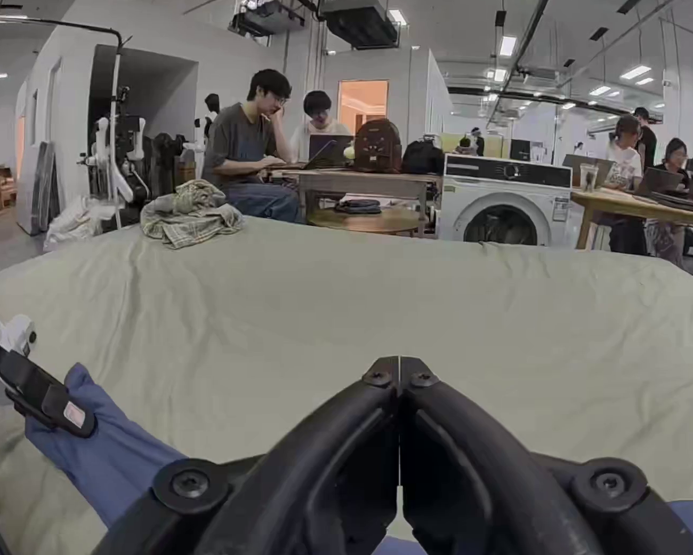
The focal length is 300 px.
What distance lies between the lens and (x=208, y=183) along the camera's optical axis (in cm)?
103.2

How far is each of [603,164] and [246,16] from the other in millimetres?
5997

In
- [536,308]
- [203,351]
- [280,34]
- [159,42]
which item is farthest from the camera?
[280,34]

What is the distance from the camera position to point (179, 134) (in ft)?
12.50

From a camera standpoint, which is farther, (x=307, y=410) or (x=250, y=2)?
(x=250, y=2)

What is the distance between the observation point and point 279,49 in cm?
504.0

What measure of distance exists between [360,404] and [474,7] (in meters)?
8.11

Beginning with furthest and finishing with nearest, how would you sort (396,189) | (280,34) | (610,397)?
1. (280,34)
2. (396,189)
3. (610,397)

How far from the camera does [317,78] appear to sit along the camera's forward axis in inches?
214.93

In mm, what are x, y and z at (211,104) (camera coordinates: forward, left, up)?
(3176, 1793, 2054)

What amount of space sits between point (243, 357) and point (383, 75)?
254.47 inches

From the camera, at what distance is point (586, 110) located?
5076 millimetres

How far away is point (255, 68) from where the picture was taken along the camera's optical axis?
15.898 feet

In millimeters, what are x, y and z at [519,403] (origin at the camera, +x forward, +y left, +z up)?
(299, -192, -155)

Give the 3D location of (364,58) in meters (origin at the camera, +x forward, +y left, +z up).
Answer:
(5.218, -0.219, 4.527)

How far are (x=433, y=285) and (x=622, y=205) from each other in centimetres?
108.5

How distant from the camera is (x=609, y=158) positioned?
1483 mm

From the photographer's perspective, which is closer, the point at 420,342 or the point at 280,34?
the point at 420,342

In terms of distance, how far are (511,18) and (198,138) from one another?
720.8 centimetres

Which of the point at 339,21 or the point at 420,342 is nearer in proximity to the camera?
the point at 420,342

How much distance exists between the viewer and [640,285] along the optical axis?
0.52 metres

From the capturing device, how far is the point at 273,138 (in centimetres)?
169.6

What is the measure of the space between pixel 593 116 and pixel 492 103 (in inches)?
108.82
